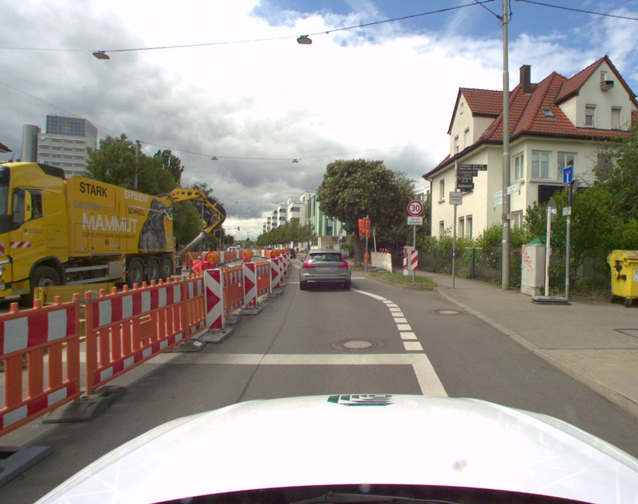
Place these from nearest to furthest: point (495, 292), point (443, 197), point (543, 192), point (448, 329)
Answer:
point (448, 329) → point (495, 292) → point (543, 192) → point (443, 197)

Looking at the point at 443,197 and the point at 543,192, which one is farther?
the point at 443,197

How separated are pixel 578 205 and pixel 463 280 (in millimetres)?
5598

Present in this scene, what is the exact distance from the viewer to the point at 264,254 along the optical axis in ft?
184

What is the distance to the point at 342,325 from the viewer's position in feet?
24.9

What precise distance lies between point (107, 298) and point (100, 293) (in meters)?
0.18

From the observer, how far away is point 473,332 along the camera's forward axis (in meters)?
6.76

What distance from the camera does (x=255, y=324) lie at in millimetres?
7961

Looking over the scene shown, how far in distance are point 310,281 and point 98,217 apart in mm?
7108

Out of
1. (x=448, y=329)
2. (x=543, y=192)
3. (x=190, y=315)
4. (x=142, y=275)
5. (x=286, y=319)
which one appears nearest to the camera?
(x=190, y=315)

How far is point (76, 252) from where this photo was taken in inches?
488

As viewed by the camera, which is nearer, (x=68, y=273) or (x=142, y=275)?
(x=68, y=273)

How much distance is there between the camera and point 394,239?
110ft

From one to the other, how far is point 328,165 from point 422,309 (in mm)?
18778

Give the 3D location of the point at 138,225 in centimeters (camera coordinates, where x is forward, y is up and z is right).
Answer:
(1587, 103, -685)

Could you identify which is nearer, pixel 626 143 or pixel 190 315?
pixel 190 315

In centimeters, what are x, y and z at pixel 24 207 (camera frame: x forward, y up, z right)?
(1012, 106, -697)

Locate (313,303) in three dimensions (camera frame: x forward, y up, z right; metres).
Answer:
(10.77, -1.38, -0.09)

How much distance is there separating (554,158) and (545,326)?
16.9m

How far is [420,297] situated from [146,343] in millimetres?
8174

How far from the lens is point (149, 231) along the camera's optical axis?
1679 cm

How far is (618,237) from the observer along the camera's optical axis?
1010 centimetres

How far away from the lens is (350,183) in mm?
24391
